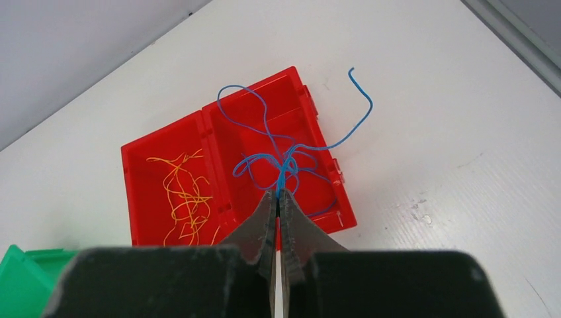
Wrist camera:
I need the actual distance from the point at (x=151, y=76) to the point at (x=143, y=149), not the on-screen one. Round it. 19 cm
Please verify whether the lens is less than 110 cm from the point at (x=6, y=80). yes
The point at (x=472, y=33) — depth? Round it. 34 cm
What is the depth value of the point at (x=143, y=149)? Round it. 36 cm
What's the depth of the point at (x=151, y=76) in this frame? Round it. 49 cm
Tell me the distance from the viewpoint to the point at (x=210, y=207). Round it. 38 cm
